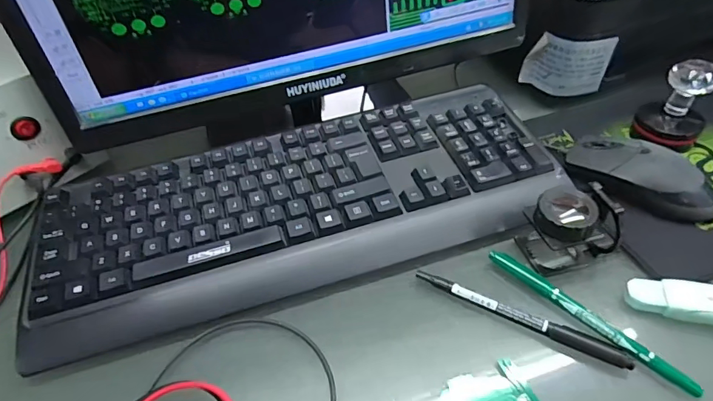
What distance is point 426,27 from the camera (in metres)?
0.41

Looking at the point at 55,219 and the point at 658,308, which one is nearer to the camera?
the point at 658,308

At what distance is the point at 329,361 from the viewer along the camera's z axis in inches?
11.30

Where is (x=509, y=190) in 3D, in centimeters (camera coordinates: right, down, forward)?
(12.6, -0.9, 36.4)

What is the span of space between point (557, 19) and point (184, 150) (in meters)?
0.43

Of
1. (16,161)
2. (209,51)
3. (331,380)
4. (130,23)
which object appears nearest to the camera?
(331,380)

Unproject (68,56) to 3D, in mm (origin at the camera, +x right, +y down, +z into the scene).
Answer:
(-227, -114, 321)

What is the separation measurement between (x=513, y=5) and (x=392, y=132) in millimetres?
173

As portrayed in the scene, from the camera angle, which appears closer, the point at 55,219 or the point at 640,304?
the point at 640,304

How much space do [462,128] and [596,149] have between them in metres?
0.12

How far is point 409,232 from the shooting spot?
1.152ft

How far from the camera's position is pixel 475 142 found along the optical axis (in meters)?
0.39

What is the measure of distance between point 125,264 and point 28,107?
0.582 feet

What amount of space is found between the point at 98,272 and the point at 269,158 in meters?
0.16

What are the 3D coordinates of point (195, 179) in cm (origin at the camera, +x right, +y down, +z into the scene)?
(-14.0, -1.8, 36.3)

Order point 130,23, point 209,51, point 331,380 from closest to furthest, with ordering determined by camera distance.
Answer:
point 331,380 → point 130,23 → point 209,51

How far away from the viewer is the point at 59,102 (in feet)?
1.10

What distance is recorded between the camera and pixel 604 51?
0.44 m

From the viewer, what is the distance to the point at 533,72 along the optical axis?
470mm

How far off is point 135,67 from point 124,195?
0.46 metres

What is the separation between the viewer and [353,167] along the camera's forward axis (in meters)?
0.37

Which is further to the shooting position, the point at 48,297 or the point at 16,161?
the point at 16,161

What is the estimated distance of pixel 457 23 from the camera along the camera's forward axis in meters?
0.41
